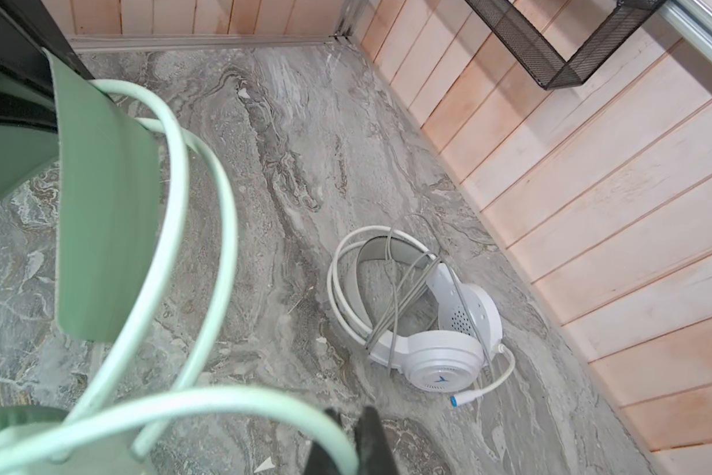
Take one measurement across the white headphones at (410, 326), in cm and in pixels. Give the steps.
Real size ~ 15.2 cm
Endpoints: (382, 364), (453, 271)
Size in the image = sqrt((453 - 382)**2 + (364 - 271)**2) = 117 px
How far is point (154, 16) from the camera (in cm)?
66.4
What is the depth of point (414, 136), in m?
0.747
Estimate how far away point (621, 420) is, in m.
0.578
